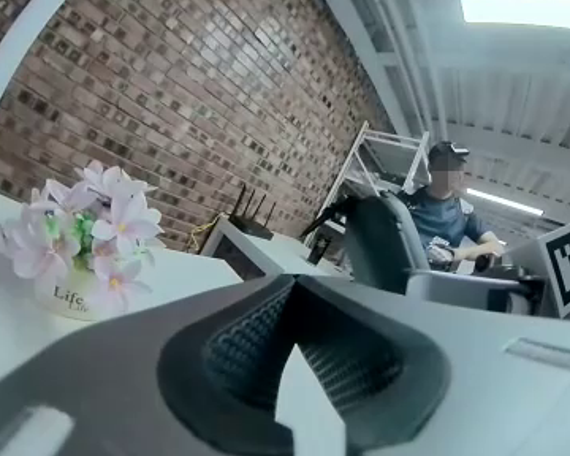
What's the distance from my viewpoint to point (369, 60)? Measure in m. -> 1.674 m
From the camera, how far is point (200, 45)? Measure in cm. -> 86.4 cm
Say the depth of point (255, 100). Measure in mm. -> 1204 mm
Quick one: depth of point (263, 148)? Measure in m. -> 1.395 m
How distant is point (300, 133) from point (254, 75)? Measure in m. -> 0.539 m
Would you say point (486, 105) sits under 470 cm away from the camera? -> yes
